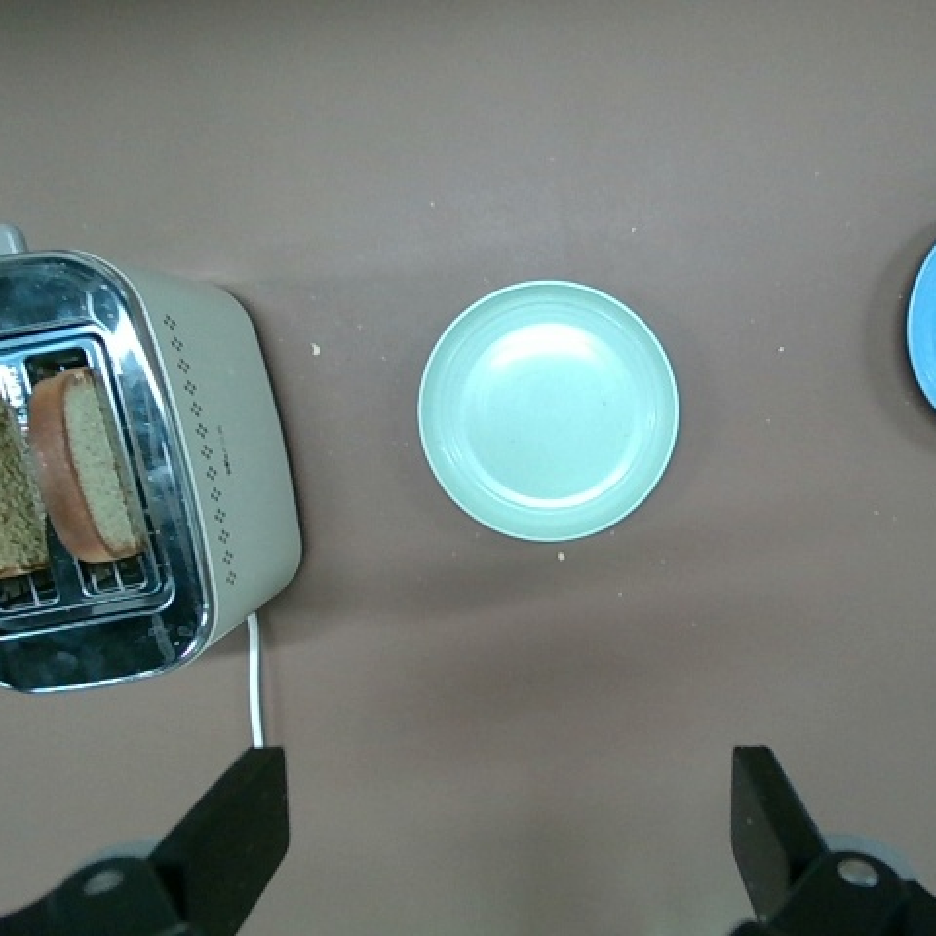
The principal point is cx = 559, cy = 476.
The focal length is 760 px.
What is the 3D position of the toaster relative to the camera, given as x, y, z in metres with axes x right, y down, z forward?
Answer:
[-0.296, -0.087, 0.410]
